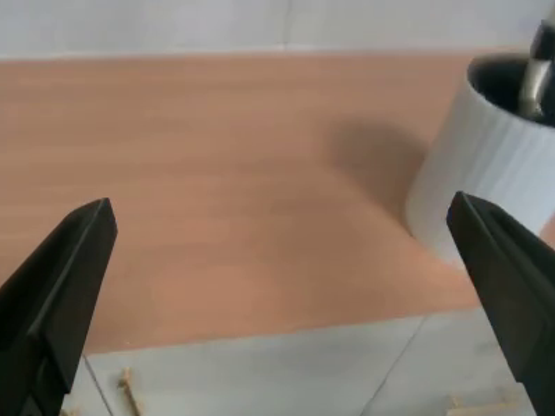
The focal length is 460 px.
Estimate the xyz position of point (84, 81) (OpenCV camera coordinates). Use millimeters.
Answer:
(-322, -211, 748)

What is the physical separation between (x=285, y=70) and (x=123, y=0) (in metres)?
0.305

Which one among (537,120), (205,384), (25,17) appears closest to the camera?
(537,120)

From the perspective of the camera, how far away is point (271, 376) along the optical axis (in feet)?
1.921

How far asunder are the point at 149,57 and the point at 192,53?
81 mm

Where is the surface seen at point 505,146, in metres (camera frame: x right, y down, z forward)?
(0.211, -0.056, 0.436)

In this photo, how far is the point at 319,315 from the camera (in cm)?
48.6

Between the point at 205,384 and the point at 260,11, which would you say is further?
the point at 260,11

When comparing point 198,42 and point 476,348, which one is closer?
point 476,348

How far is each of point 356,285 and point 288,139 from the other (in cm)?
27.3

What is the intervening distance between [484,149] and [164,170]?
1.276 feet

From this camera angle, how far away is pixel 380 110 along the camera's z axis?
0.785 m

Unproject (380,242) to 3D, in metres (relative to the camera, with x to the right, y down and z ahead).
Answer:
(0.127, 0.043, 0.571)

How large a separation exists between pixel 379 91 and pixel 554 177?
1.425 ft

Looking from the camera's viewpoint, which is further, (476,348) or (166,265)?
(476,348)

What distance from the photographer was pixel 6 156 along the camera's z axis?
599 millimetres

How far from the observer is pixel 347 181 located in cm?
64.7

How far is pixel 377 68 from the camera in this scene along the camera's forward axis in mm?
892

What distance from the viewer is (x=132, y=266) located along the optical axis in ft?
1.633

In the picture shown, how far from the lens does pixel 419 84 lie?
87.0cm

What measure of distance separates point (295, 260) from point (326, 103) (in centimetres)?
35.3

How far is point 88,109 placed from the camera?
2.274 ft

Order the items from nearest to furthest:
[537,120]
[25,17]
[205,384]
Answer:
[537,120] < [205,384] < [25,17]
